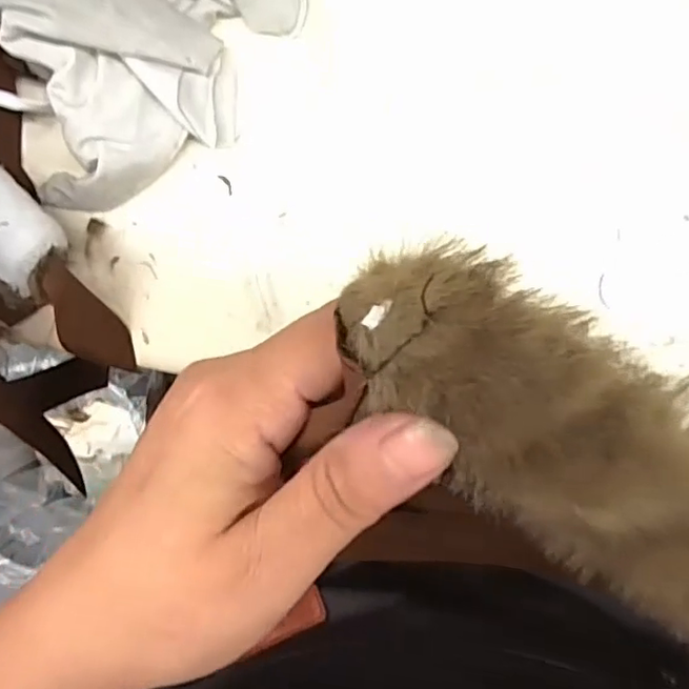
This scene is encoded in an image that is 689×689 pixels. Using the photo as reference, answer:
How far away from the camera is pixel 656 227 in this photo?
28.0 cm

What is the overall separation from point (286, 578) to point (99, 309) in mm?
161

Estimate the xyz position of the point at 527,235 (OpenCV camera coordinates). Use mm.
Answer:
(77, -47, 286)

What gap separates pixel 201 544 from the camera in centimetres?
14.5

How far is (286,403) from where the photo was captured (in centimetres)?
15.6

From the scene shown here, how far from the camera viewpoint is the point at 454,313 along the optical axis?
13.9 cm

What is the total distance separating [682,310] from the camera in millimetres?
278

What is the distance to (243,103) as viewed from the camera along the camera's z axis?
0.28m

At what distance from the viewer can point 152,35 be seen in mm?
245

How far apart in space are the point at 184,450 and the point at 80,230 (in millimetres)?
166

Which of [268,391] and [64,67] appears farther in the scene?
[64,67]

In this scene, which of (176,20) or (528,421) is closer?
(528,421)

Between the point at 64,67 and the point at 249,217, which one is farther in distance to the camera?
the point at 249,217

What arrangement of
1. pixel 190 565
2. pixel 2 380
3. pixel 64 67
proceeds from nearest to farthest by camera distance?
1. pixel 190 565
2. pixel 64 67
3. pixel 2 380

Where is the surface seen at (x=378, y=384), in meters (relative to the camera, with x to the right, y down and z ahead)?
(0.007, 0.009, 0.141)

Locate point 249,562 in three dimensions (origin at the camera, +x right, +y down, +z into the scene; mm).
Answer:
(-23, 51, 146)

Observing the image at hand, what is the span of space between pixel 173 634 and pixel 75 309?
0.15 meters

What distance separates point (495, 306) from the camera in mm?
140

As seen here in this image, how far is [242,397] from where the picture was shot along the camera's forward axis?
154mm

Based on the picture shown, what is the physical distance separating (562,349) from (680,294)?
0.16 m

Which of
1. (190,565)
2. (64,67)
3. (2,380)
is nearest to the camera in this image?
(190,565)

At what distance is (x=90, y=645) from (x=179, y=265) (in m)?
0.17

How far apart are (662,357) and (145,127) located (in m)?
0.23
